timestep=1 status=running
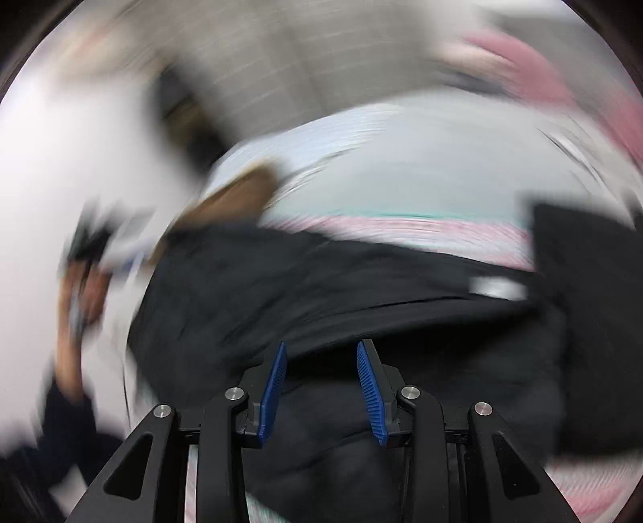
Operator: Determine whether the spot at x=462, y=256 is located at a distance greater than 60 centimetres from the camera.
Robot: nope
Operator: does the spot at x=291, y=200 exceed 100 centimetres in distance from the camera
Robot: nope
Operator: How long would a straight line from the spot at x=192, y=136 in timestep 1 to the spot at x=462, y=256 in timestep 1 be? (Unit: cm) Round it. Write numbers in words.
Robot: two hundred twenty-seven centimetres
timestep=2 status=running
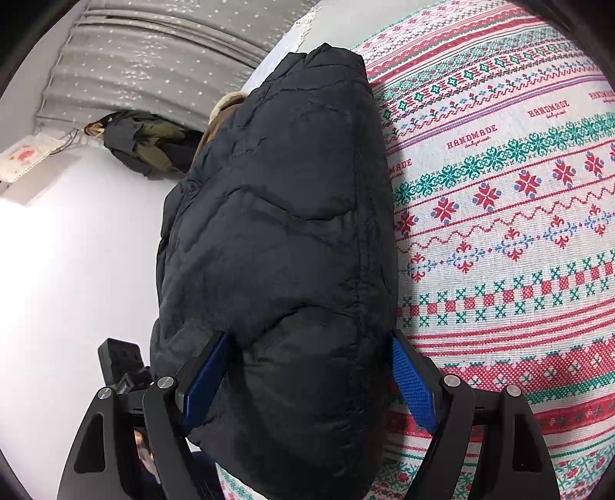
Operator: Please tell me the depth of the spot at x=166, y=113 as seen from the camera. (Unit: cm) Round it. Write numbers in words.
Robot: one hundred sixty-three centimetres
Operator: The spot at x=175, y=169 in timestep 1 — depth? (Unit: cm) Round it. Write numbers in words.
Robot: one hundred eighty-four centimetres
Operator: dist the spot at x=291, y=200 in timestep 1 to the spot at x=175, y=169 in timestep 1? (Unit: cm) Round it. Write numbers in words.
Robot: one hundred ninety-five centimetres
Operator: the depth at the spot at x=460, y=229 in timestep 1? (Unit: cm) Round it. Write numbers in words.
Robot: thirty-six centimetres
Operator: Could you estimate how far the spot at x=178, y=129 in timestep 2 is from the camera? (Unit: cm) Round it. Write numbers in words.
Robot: one hundred sixty-seven centimetres
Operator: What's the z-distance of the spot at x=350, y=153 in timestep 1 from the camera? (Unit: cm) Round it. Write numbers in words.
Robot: seventy-two centimetres
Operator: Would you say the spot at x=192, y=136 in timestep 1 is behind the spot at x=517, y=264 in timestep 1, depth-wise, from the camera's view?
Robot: yep
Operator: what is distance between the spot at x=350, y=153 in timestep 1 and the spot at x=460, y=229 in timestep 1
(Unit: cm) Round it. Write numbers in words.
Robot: fifty-one centimetres
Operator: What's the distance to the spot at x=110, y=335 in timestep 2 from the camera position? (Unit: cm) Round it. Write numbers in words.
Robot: one hundred ten centimetres
